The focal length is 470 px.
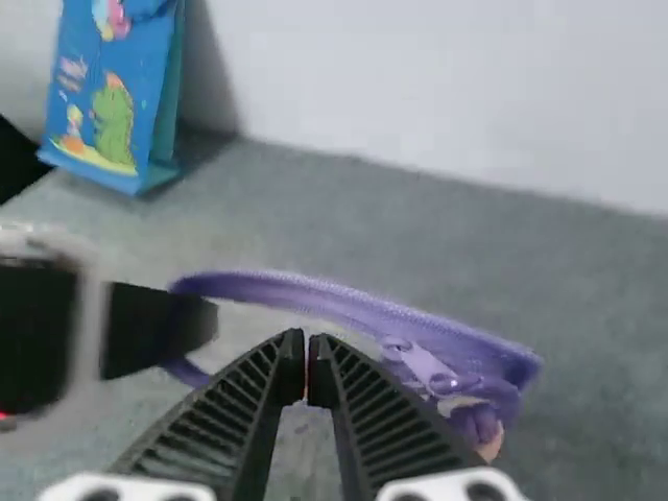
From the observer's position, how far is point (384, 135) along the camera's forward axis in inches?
20.92

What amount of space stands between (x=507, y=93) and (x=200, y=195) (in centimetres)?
35.3

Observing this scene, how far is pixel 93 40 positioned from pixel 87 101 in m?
0.071

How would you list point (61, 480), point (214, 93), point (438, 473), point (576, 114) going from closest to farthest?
point (438, 473)
point (61, 480)
point (576, 114)
point (214, 93)

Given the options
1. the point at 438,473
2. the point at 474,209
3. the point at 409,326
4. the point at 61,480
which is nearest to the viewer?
the point at 438,473

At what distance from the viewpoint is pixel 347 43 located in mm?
477

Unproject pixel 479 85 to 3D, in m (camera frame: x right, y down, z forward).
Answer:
(0.126, -0.155, 0.441)

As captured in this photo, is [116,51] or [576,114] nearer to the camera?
[576,114]

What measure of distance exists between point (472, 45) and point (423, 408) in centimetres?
40.2

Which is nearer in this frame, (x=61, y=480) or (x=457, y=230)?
(x=61, y=480)

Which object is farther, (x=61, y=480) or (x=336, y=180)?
(x=336, y=180)

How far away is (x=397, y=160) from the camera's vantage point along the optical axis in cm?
54.8

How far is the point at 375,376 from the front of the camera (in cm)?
11.0

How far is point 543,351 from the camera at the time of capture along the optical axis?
0.360 metres

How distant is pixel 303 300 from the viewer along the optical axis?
0.514 ft

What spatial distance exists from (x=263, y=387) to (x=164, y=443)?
2.8 cm

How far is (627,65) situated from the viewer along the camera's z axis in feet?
1.225

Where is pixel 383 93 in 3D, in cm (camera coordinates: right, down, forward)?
(4.1, -16.6, 49.7)

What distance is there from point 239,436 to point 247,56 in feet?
1.773

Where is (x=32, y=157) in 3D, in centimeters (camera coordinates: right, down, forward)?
(-54.6, -16.5, 82.6)

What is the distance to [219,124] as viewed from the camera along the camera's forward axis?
0.657m

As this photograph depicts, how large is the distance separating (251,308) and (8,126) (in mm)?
660

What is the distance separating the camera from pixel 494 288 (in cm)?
40.8
